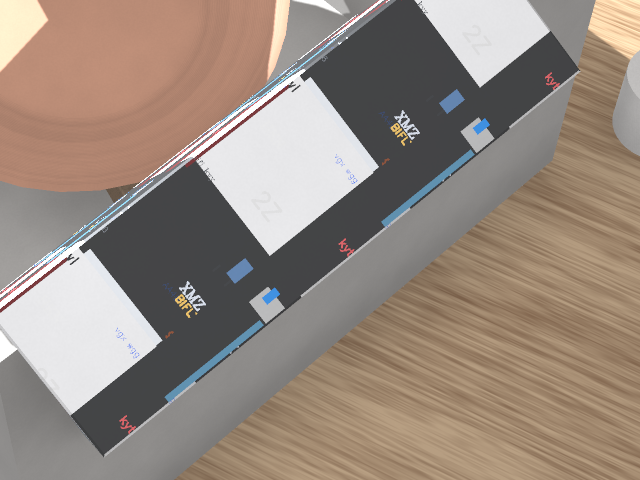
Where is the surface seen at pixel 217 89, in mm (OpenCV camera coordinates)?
(-45, -65, 730)

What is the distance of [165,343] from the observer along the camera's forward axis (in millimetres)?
514

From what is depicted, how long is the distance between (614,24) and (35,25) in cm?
27.9

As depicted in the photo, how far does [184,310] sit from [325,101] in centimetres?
7.9

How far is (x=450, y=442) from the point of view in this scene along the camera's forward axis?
26.98 inches

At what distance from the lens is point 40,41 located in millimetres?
743

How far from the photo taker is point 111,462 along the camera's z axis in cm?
61.2

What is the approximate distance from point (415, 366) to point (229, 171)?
0.211 m

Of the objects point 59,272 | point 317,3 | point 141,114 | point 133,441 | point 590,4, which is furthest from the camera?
point 317,3

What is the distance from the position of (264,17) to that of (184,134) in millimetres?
65

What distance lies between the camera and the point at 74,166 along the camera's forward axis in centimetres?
71.3

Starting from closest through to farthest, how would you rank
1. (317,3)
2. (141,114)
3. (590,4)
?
(590,4)
(141,114)
(317,3)

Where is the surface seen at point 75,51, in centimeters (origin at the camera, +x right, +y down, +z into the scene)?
(-10.8, -8.3, 74.3)

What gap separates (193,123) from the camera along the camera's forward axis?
2.372ft

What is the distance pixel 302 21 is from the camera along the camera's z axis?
0.805 metres

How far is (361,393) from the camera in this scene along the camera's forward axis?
2.284 feet

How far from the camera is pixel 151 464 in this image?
0.642 metres

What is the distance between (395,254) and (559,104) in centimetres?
10.3

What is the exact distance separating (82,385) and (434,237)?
24.5cm

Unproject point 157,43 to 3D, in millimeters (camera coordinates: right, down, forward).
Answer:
(-72, -87, 746)

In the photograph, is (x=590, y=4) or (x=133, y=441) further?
(x=590, y=4)

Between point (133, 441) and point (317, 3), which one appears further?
point (317, 3)
